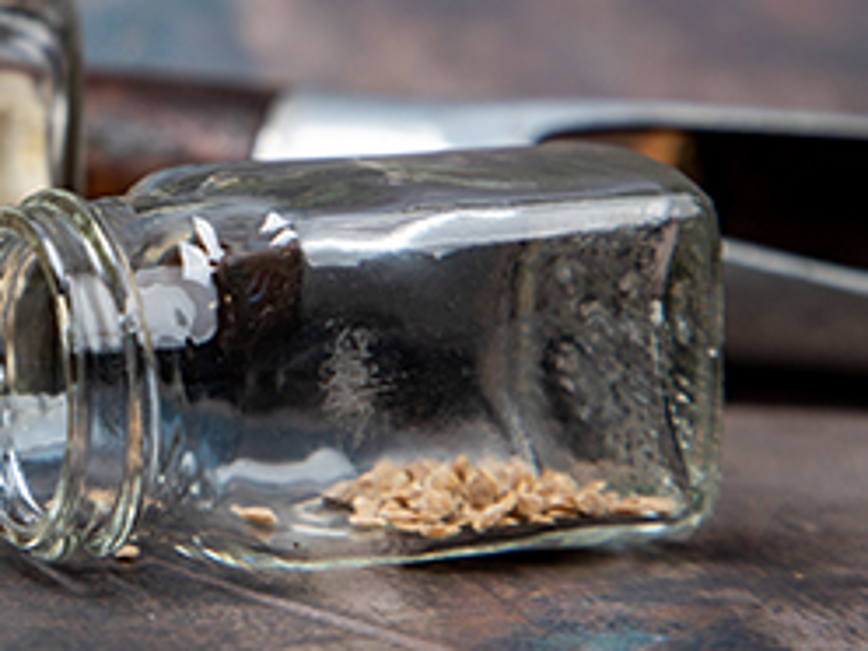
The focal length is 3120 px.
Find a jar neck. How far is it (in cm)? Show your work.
Location: (57, 376)
Endpoints: (40, 194), (71, 554)
Size in pixels = √((71 - 40)² + (554 - 194)²) = 361 px
Actual size ≈ 4.2 cm
Distance from the camera = focal length × actual size / size in pixels = 3120 × 4.2 / 361 = 36.3 cm
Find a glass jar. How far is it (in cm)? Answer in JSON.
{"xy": [351, 362], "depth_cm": 36.2}
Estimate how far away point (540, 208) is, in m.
0.373
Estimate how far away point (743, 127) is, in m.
0.438
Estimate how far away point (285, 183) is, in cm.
37.4
